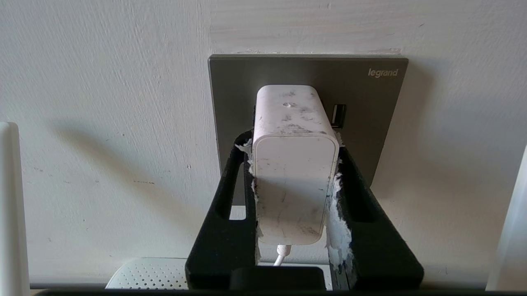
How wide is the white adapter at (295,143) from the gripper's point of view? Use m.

Around 0.030 metres, I'd say.

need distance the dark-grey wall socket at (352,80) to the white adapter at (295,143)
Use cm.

About 5.3 centimetres.

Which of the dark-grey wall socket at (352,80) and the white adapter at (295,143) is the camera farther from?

The dark-grey wall socket sits farther back.

